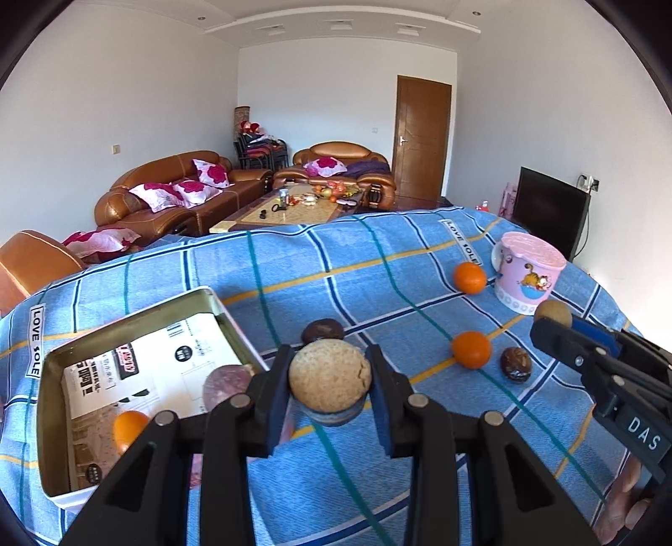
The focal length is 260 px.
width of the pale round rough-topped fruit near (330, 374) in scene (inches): 1.3
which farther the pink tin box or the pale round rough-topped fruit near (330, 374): pink tin box
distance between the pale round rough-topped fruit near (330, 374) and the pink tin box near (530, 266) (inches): 11.4
